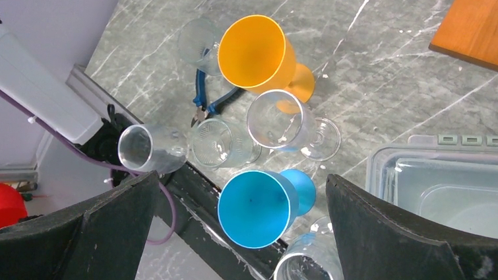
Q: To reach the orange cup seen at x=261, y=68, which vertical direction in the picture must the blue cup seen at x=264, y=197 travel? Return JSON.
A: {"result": "up"}
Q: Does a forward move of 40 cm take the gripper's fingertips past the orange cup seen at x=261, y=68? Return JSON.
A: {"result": true}
